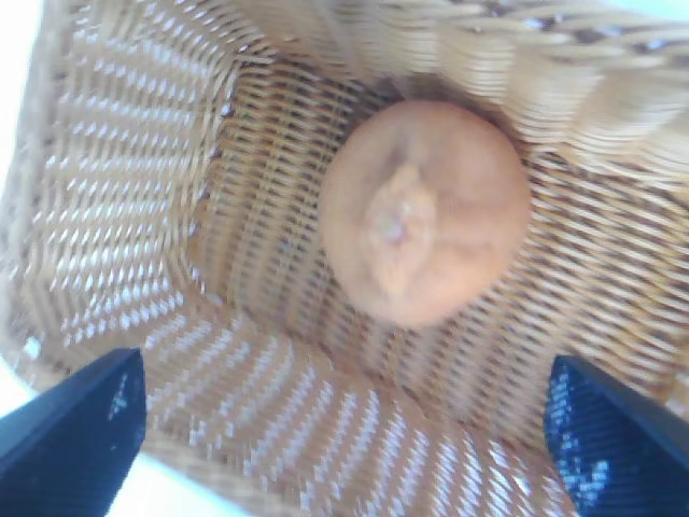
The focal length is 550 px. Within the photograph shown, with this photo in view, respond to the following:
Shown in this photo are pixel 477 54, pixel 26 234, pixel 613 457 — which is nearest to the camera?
pixel 613 457

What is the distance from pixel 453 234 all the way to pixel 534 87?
0.052 metres

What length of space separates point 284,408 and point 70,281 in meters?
0.105

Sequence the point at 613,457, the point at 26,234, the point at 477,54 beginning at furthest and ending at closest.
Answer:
1. the point at 26,234
2. the point at 477,54
3. the point at 613,457

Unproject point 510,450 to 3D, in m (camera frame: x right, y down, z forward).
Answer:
(0.070, 0.088, 0.238)

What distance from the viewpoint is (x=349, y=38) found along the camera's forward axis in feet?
0.646

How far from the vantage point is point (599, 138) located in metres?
0.191

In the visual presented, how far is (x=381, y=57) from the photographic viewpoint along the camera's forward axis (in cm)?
20.0

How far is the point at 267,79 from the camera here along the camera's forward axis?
0.823 ft

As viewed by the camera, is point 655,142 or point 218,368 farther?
point 218,368

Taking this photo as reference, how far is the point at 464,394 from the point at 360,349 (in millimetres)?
50

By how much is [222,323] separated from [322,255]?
0.061 meters

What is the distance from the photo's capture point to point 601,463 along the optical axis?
10.1 centimetres

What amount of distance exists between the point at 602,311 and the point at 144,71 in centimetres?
20.6

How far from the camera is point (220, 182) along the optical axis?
0.864ft

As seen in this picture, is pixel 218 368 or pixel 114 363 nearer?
pixel 114 363

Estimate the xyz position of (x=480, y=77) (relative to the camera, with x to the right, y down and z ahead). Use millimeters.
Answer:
(43, -55, 181)

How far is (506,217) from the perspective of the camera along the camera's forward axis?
0.194 m

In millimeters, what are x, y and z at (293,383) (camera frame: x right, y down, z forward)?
(-24, 61, 246)

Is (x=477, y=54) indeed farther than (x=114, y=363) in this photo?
Yes

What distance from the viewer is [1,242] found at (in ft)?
0.698

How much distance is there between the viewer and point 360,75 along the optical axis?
229mm

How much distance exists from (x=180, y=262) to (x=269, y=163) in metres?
0.069
